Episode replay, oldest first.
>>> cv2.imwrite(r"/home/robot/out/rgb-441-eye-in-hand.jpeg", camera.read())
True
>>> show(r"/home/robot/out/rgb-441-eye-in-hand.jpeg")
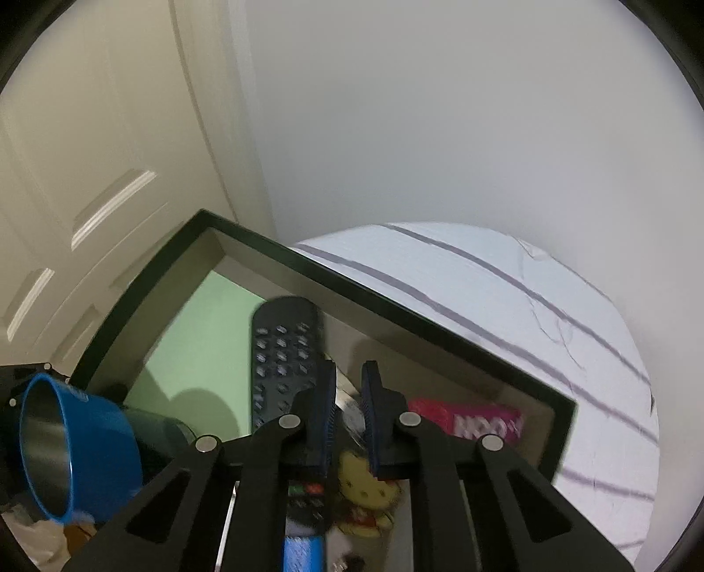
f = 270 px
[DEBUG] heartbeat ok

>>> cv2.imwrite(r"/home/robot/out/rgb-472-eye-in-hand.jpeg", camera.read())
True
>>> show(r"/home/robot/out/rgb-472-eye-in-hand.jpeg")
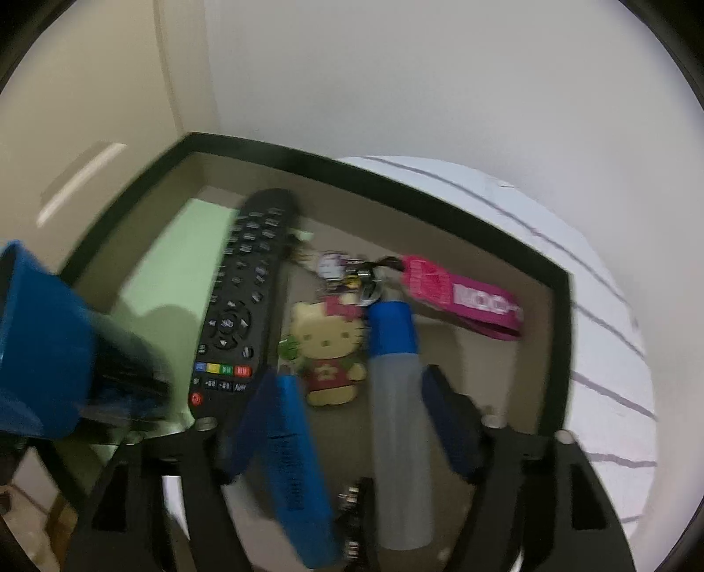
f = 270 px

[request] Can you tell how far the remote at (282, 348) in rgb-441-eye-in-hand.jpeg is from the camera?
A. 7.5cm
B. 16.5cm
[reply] B
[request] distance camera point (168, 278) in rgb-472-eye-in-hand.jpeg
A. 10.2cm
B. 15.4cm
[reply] B
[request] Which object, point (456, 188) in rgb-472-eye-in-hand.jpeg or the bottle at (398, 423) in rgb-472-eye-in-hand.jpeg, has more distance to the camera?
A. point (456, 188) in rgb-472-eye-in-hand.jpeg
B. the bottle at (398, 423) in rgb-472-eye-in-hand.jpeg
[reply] A
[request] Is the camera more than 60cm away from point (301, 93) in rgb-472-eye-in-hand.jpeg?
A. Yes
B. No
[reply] B
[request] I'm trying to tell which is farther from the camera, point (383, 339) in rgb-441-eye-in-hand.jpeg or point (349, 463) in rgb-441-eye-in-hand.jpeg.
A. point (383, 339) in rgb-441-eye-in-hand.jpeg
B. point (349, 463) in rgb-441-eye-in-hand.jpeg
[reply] A
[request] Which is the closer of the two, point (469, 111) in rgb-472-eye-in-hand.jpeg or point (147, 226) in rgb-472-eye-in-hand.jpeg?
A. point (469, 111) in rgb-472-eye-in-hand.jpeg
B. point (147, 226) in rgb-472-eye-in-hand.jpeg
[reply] B
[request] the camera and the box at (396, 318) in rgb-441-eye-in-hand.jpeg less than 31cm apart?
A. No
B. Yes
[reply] B
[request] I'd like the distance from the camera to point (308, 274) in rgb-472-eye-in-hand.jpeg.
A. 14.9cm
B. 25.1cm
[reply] A
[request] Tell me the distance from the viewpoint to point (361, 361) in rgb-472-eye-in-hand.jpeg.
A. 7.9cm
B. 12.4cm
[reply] B
